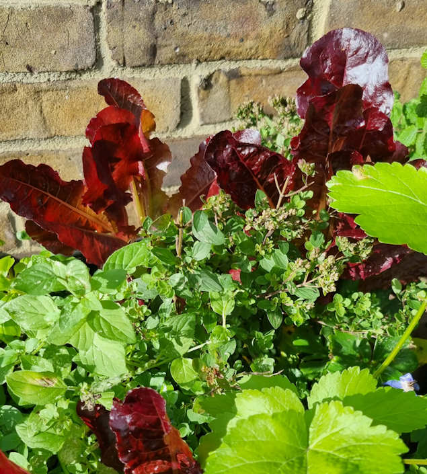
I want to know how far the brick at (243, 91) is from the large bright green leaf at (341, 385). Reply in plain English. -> Close to 0.373 m.
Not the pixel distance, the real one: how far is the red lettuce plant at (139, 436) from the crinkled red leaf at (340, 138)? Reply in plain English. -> About 0.304 m, straight-line.
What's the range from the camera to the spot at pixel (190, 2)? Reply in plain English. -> Its depth is about 0.703 m.
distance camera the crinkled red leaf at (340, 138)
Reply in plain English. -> It's about 0.611 m away.
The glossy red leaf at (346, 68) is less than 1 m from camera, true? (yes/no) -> yes
